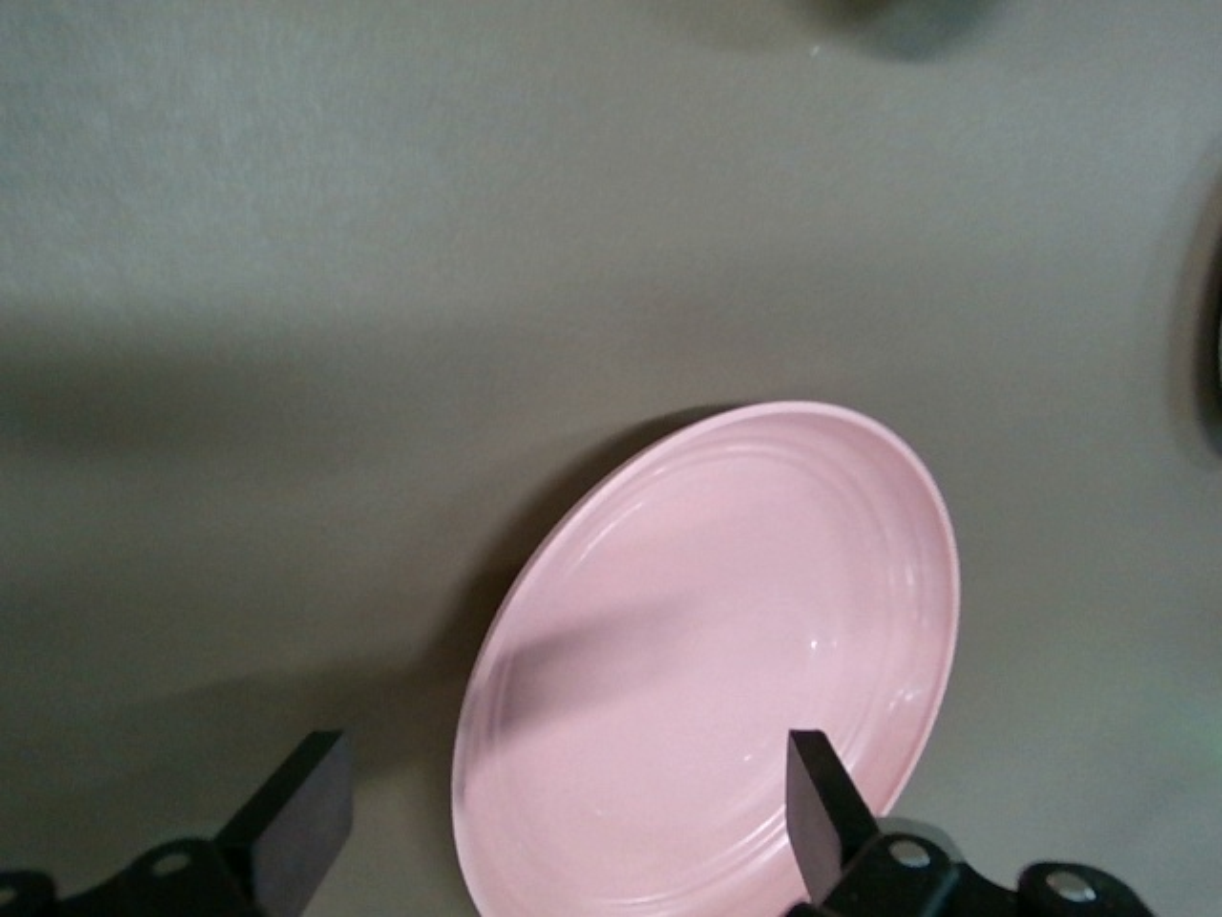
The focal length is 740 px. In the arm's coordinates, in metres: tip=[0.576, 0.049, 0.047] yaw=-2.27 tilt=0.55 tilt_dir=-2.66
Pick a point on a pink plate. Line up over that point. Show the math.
Pink plate: pixel (753, 587)
Where the gripper would land: (499, 658)
Error right in the picture ≈ 0.095 m
Error up in the picture ≈ -0.006 m (as if seen from straight overhead; perspective puts the point's pixel above the landing spot)
Picture right, in the arm's axes = (cos(yaw), sin(yaw)) = (cos(-2.27), sin(-2.27)) = (-0.644, -0.765)
Picture up, in the arm's axes = (-sin(yaw), cos(yaw)) = (0.765, -0.644)
Move = error right × picture right + error up × picture up = 0.095 × (-0.644, -0.765) + (-0.006) × (0.765, -0.644) = (-0.066, -0.069) m
New position = tip + move = (0.576, 0.049) + (-0.066, -0.069) = (0.510, -0.020) m
Length of the move = √((-0.066)² + (-0.069)²) = 0.095 m
Lined up before moving (within 0.02 m)? 0.095 ≥ 0.02, so no
